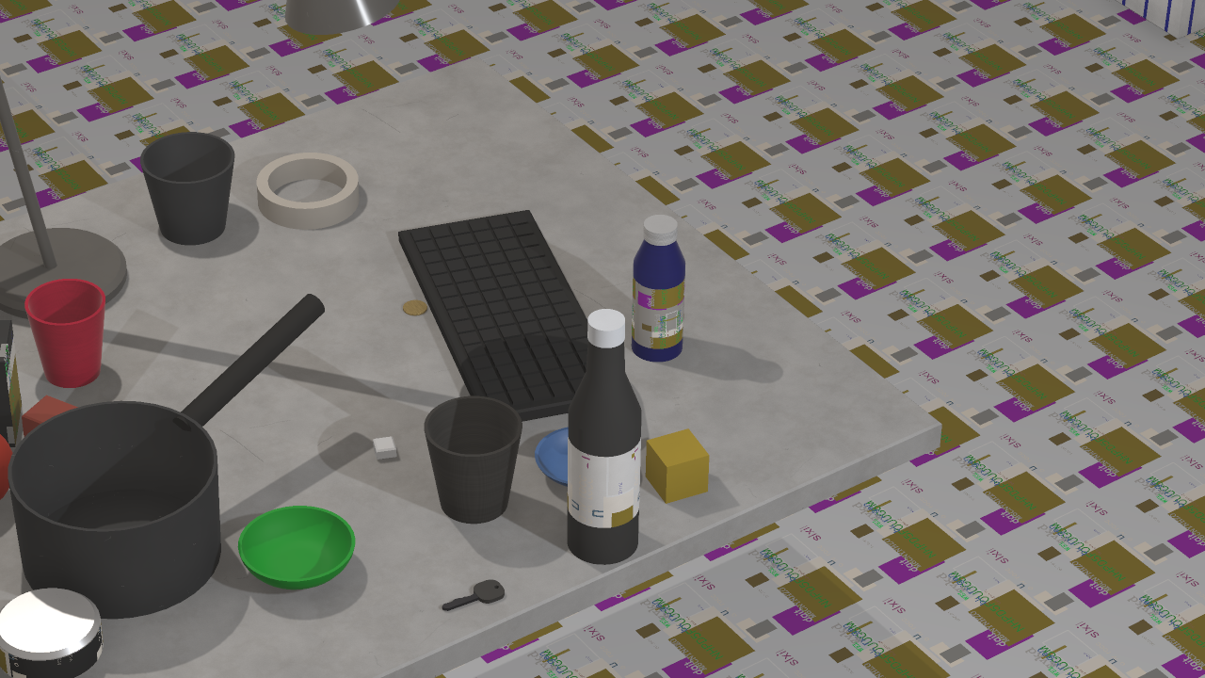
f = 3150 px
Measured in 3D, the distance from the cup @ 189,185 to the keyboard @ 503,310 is 0.32m.
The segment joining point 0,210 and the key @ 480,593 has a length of 2.11m.
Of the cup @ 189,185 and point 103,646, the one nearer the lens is point 103,646.
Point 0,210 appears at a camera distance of 4.52m.
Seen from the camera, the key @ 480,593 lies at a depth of 2.59m.
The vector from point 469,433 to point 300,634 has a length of 0.25m.
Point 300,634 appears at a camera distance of 2.55m.
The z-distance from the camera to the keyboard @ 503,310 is 2.89m.
